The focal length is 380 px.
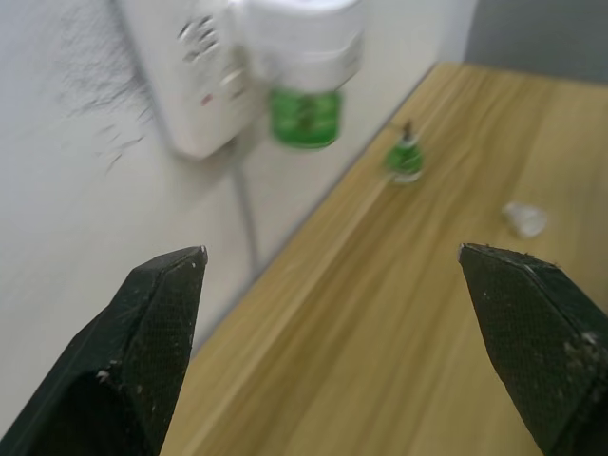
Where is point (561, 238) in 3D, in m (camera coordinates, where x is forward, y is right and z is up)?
(0.373, 0.267, -0.015)

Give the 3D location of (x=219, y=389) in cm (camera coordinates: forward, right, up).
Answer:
(31.7, -6.7, -14.0)

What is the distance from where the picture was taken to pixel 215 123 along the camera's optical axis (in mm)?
223

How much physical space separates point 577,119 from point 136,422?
2.047ft

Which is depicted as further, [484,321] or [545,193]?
[545,193]

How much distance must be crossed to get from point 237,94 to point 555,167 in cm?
40.8

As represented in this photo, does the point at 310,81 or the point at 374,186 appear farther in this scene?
the point at 374,186

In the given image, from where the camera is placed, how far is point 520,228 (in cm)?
38.1

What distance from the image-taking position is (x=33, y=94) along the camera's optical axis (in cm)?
16.1

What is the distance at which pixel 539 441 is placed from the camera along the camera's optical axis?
7.0cm

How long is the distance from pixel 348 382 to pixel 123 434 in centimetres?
27.3

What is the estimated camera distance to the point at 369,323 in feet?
1.11

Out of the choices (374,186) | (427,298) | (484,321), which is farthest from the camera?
(374,186)

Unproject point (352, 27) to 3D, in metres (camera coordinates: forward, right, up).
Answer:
(0.174, 0.025, 0.092)

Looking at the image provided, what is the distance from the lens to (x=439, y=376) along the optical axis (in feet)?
0.99

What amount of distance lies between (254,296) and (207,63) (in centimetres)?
23.4

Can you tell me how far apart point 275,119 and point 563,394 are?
6.93 inches

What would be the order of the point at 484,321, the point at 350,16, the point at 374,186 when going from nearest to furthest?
the point at 484,321
the point at 350,16
the point at 374,186

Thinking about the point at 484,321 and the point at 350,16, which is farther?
the point at 350,16

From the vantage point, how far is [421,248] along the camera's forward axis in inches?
15.24

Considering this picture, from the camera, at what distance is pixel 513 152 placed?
0.47 meters

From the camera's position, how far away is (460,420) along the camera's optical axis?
0.914 ft

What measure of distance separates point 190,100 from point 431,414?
0.915ft
